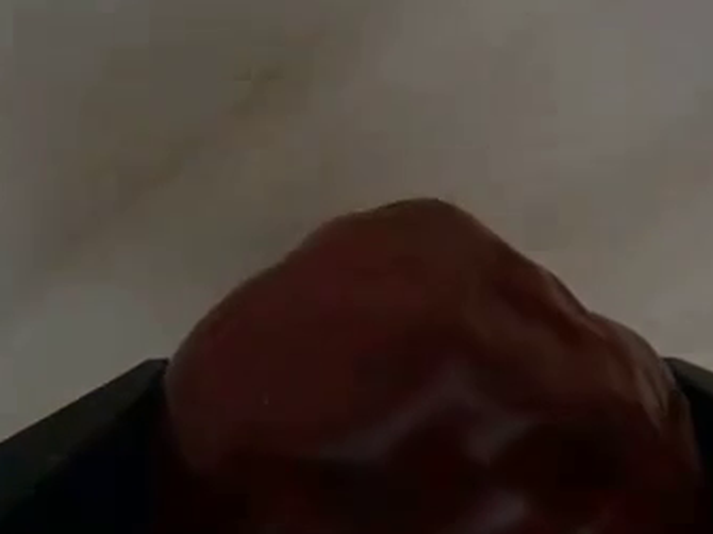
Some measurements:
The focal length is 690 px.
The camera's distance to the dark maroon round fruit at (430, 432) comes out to 6.7 centimeters.
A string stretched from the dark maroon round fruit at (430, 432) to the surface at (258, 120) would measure 7.5 centimeters.
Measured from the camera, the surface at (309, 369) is 7.4 centimeters away.
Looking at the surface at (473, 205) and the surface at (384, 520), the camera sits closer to the surface at (384, 520).
